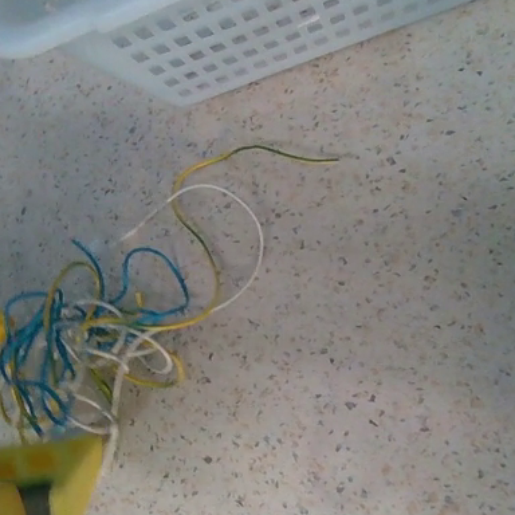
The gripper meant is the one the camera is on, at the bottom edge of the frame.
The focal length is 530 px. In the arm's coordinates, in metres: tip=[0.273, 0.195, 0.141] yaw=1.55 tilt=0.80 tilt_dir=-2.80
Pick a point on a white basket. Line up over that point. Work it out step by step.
White basket: pixel (188, 44)
Spot straight below the gripper: (393, 485)
Gap right in the picture ≈ -0.066 m
Gap up in the picture ≈ 0.181 m
Picture right, in the arm's axes = (cos(yaw), sin(yaw)) = (cos(1.55), sin(1.55)) = (0.021, 1.000)
Picture up, in the arm's axes = (-sin(yaw), cos(yaw)) = (-1.000, 0.021)
Move = gap right × picture right + gap up × picture up = -0.066 × (0.021, 1.000) + 0.181 × (-1.000, 0.021) = (-0.182, -0.062) m
Target = tip + move = (0.273, 0.195) + (-0.182, -0.062) = (0.091, 0.133) m
Distance to move = √((-0.182)² + (-0.062)²) = 0.192 m
Lined up before moving (within 0.02 m)? 0.192 ≥ 0.02, so no
